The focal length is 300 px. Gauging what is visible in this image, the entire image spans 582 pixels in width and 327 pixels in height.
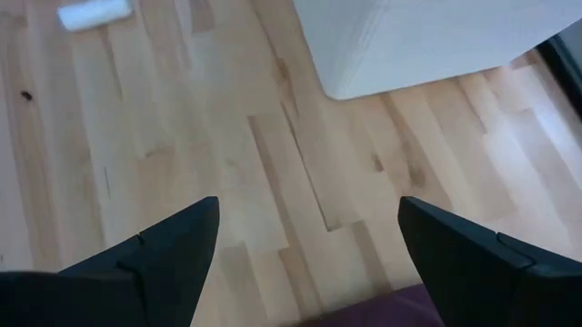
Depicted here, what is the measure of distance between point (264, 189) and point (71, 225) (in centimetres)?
20.2

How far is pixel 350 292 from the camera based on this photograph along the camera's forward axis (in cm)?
30.4

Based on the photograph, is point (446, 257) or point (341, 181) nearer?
point (446, 257)

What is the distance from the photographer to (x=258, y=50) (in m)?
0.371

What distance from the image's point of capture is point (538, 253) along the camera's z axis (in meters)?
0.065

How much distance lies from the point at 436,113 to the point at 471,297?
33.6 centimetres

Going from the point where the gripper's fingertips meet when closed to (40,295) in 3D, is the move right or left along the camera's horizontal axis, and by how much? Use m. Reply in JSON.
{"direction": "left", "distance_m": 0.041}

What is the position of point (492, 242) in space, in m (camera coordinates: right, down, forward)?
(0.048, 0.019, 0.070)

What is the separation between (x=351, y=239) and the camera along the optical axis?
1.044 feet

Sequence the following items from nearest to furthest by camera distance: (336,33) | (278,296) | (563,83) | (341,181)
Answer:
(336,33), (278,296), (341,181), (563,83)

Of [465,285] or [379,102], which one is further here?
[379,102]

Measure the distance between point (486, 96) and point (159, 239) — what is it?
42.9 cm

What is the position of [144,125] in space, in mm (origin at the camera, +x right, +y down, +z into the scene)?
(-166, -43, 335)

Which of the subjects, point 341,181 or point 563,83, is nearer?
point 341,181

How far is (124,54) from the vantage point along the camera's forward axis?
1.171ft

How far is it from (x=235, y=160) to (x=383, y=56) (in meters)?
0.184

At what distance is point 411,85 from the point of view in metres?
0.372

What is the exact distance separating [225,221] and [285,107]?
148 millimetres

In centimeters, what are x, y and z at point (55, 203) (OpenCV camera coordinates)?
(-24.5, 4.3, 30.7)

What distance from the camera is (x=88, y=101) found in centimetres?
33.9

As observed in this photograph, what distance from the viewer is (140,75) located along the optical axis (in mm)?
351

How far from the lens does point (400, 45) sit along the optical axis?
0.250 m

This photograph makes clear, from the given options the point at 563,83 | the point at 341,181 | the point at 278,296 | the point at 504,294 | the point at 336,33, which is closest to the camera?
the point at 504,294

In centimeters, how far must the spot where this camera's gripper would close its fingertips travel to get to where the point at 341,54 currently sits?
19.8

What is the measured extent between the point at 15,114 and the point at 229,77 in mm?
241

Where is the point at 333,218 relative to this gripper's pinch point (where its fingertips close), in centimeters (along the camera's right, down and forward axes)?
(3.7, 4.2, 21.4)

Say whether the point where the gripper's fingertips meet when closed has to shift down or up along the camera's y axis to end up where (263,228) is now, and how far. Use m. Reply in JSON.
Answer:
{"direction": "down", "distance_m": 0.051}
